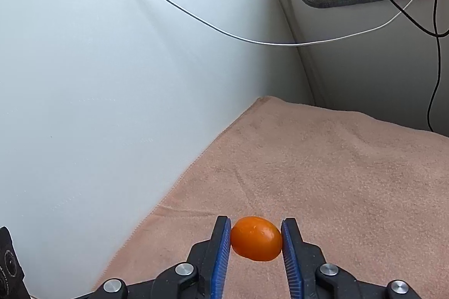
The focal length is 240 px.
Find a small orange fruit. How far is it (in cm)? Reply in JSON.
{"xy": [254, 238], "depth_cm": 11.9}
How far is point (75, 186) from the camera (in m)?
0.220
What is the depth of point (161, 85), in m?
0.271
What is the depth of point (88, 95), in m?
0.207
